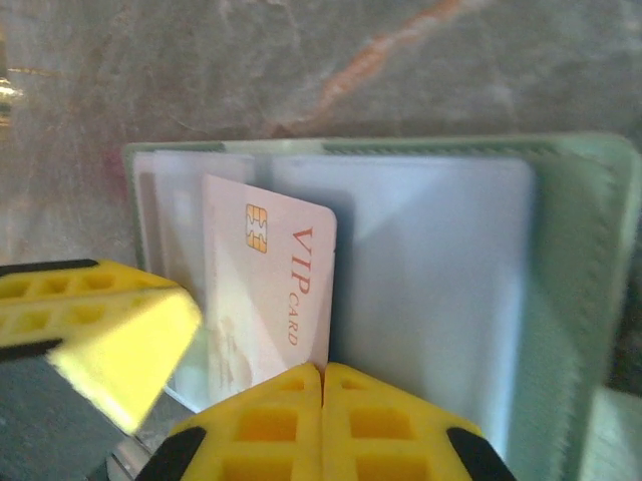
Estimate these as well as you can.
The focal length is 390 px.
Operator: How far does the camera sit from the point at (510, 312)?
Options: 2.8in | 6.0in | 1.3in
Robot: 2.8in
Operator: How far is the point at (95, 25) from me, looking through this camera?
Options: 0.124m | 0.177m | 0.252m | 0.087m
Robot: 0.177m
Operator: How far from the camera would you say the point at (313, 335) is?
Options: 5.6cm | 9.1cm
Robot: 9.1cm
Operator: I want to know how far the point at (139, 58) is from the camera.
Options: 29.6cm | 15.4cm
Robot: 15.4cm
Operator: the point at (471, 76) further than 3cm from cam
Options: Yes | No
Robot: Yes
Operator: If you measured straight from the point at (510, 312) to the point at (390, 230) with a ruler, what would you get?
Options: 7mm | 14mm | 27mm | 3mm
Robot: 27mm
